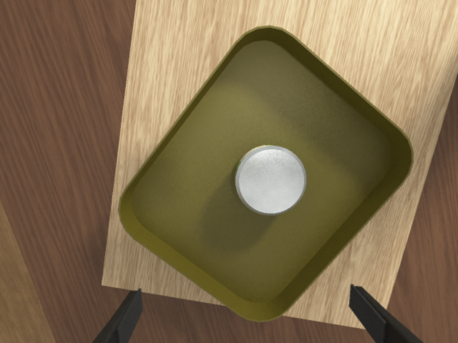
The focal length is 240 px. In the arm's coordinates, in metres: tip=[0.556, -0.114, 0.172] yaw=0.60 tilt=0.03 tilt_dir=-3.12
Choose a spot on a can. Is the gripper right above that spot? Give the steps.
Can: pixel (270, 180)
Spot straight below the gripper: (234, 190)
Error right in the image ≈ 0.041 m
Error up in the image ≈ 0.019 m
Image right, in the arm's axes = (cos(yaw), sin(yaw)) = (cos(0.60), sin(0.60)) = (0.825, 0.565)
Image up, in the arm's axes = (-sin(yaw), cos(yaw)) = (-0.565, 0.825)
Move = error right · image right + error up · image up = 0.041 · (0.825, 0.565) + 0.019 · (-0.565, 0.825) = (0.023, 0.039) m
Goal = tip + move = (0.556, -0.114) + (0.023, 0.039) = (0.579, -0.075) m
Distance to move = √(0.023² + 0.039²) = 0.045 m
Lined up (within 0.02 m)? 0.045 ≥ 0.02, so no
